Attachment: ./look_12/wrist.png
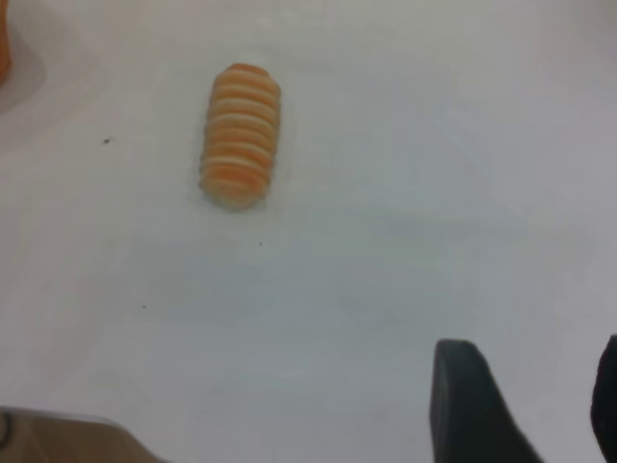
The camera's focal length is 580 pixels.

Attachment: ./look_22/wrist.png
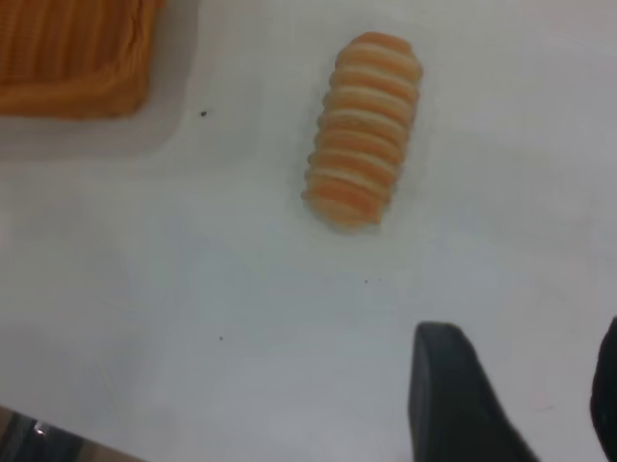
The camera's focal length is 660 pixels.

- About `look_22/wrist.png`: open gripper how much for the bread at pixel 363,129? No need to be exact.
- Approximately 6cm.
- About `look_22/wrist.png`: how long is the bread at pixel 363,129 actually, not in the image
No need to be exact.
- I'd say 14cm.
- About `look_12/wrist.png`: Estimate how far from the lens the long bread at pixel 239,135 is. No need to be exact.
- I'd say 49cm.
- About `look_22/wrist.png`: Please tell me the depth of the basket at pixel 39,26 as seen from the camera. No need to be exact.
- Looks like 53cm.
